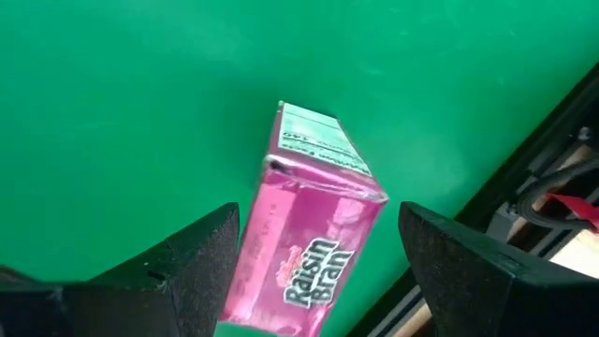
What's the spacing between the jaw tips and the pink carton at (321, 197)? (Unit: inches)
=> 0.6 in
